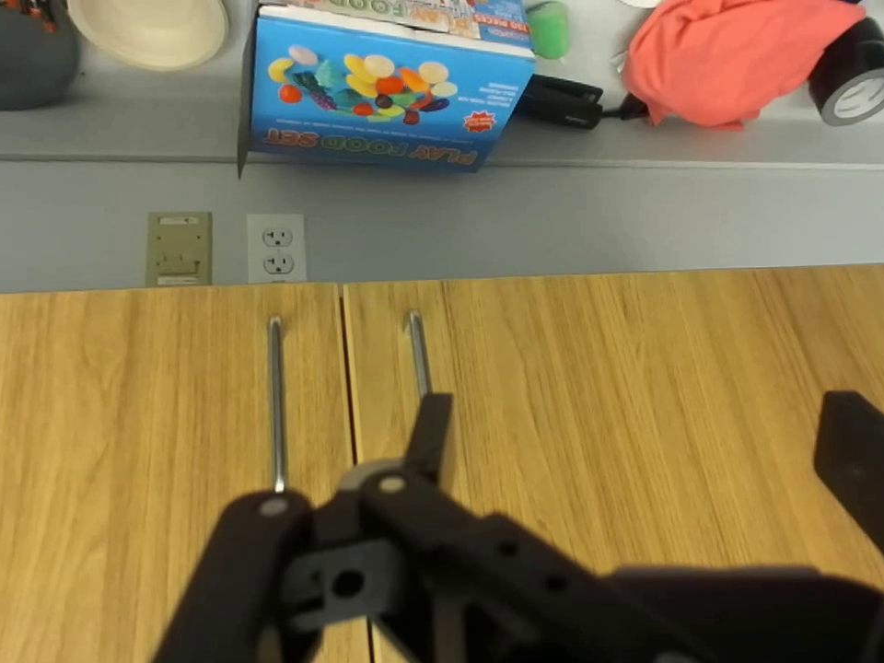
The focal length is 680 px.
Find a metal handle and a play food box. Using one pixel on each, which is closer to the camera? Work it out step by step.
Metal handle: at (274, 320), depth ≈ 40.0 cm
Play food box: at (385, 79), depth ≈ 69.1 cm
Depths: 40.0 < 69.1
Closer to the camera: metal handle
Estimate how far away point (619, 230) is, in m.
0.960
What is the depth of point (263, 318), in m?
0.400
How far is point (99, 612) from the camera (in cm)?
31.4
